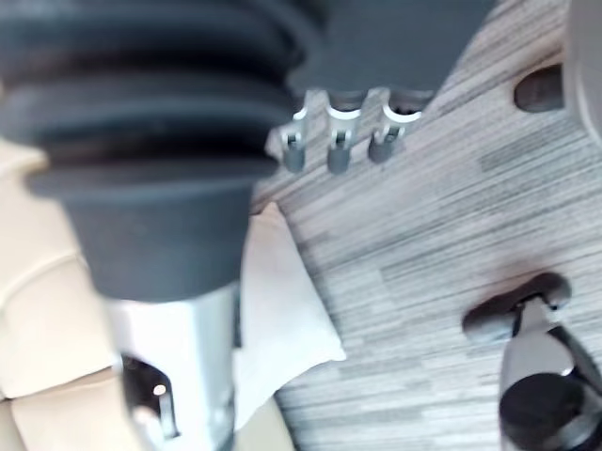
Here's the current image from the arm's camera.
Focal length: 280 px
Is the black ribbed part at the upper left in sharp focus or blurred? Blurred
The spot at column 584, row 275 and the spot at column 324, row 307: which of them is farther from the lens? spot at column 324, row 307
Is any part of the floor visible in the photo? Yes, part of the floor is visible.
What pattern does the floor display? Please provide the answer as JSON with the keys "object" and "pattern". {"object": "floor", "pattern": "streaked wood-grain planks"}
